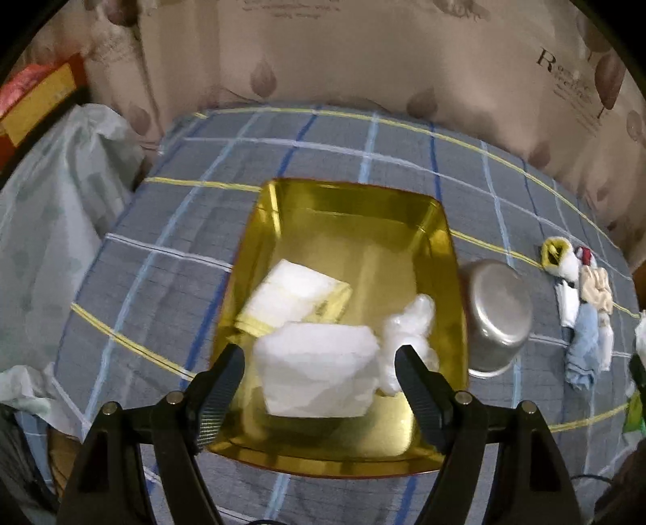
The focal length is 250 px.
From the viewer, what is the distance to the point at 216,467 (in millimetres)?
145

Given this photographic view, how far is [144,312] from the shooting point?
0.204 m

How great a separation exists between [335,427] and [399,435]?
5.3 cm

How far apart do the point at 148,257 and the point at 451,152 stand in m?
0.467

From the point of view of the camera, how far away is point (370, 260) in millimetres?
236

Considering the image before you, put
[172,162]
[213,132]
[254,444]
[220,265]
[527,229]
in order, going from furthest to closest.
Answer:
[213,132]
[172,162]
[527,229]
[220,265]
[254,444]

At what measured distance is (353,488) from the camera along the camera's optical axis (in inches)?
5.58

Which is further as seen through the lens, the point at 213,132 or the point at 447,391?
the point at 213,132

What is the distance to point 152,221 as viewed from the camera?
258mm

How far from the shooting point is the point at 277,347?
5.08 inches

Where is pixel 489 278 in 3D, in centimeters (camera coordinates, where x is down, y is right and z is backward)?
(0.0, 15.5, -18.5)

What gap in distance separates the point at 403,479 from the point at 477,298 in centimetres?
16.5

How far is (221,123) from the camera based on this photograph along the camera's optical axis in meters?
0.365

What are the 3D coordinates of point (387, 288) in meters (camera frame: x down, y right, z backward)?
(0.009, 0.064, -0.223)

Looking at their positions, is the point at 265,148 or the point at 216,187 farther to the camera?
the point at 265,148

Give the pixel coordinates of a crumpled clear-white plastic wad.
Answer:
[408,335]

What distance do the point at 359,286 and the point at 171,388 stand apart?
195 millimetres

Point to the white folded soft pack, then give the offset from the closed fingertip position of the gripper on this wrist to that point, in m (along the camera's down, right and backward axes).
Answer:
(319, 370), offset (0.016, 0.001, 0.000)

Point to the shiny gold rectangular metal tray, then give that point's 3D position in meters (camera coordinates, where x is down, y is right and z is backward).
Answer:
[355, 210], at (-0.071, 0.039, -0.251)

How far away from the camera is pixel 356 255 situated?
23.8cm
